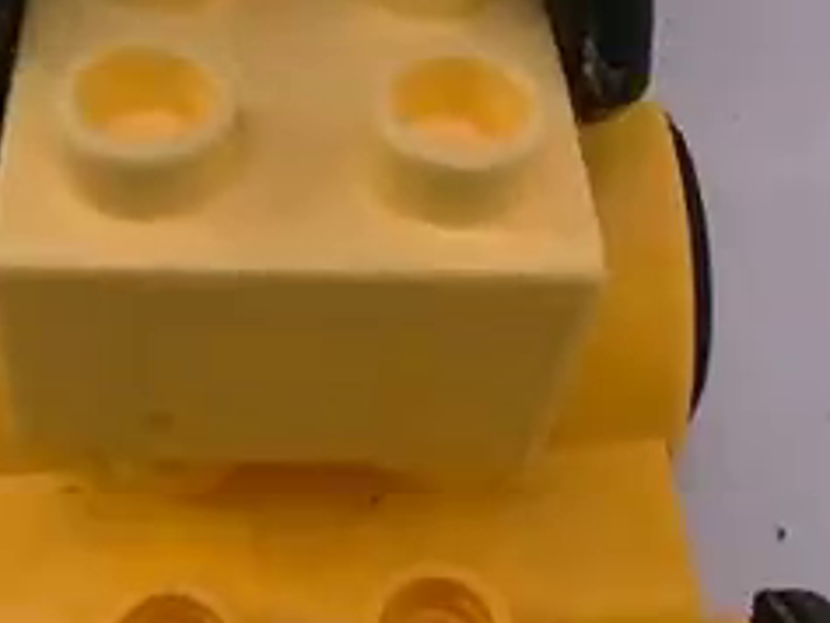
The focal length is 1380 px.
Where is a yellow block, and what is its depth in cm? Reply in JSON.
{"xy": [295, 229], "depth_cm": 7.4}
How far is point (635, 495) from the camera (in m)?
0.095
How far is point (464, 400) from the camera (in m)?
0.081
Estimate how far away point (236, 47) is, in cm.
8.2
